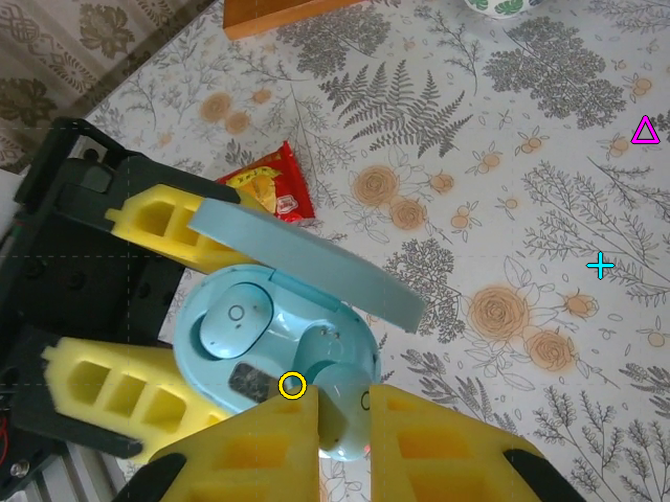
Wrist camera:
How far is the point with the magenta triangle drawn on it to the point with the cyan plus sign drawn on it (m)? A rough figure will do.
0.12 m.
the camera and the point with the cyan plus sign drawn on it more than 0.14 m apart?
Yes.
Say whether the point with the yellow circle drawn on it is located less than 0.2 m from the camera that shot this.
Yes.
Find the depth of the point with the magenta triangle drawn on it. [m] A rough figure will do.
0.31 m.
